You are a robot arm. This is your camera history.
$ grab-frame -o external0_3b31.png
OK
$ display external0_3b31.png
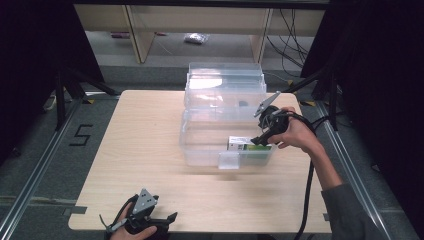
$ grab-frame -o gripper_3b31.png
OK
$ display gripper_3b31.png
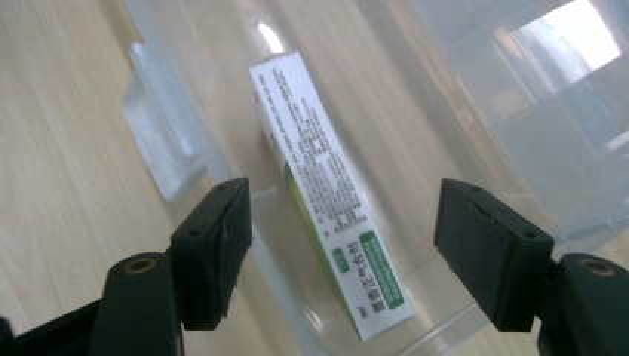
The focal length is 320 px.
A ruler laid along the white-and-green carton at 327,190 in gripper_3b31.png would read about fourteen centimetres.
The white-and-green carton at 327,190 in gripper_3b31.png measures three centimetres across.
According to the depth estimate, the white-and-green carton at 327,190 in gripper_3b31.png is fifteen centimetres from the camera.
